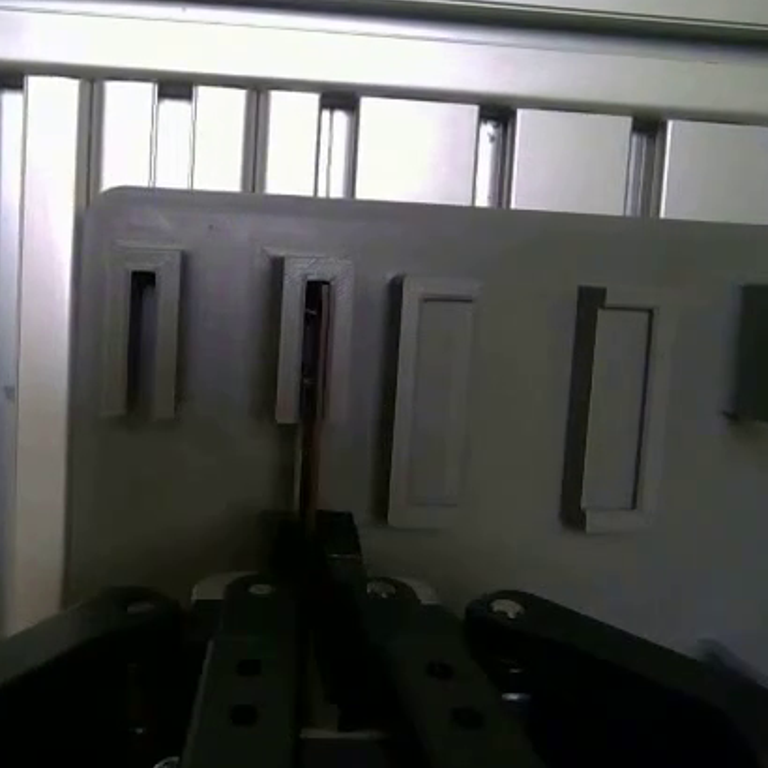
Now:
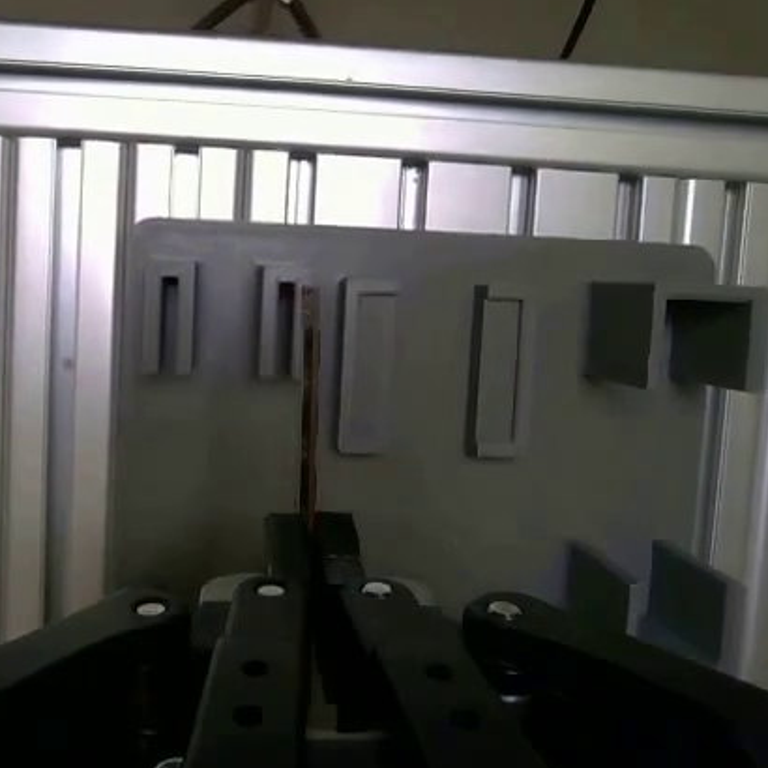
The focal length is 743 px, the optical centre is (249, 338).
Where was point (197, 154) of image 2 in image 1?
[190, 96]
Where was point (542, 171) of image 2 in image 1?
[674, 124]
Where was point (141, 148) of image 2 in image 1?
[110, 87]
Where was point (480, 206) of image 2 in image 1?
[587, 174]
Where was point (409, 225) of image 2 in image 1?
[486, 200]
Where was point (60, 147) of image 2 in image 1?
out of view
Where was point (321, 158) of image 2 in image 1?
[365, 103]
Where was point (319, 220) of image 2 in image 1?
[361, 191]
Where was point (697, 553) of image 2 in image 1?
out of view
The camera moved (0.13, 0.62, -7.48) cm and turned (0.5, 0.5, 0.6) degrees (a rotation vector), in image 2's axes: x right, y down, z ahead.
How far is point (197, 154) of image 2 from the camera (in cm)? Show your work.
In image 1: (190, 96)
Lens distortion: small
Without the rotation = (190, 96) rotated by (-0.5, -0.5, -0.6) degrees = (181, 104)
Shift in y = 104 - 154 = -50 px
Pixels from centre = 104 - 338 = -234 px
Depth = (focal length × move down - pixels from centre × move ahead) / shift = (743 × 0.62 - (-234) × (-7.48)) / (-50) = (460.66 - 1750.32) / (-50) = -1289.66 / (-50) = 25.8 cm
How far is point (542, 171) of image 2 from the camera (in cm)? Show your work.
In image 1: (674, 124)
Lens distortion: small
Without the rotation = (674, 124) rotated by (-0.5, -0.5, -0.6) degrees = (662, 128)
Shift in x = 662 - 542 = 120 px
Pixels from centre = 662 - 249 = 413 px
Depth = (focal length × move right - pixels from centre × move ahead) / shift = (743 × 0.13 - 413 × (-7.48)) / 120 = (96.59 - (-3089.24)) / 120 = 3185.83 / 120 = 26.5 cm
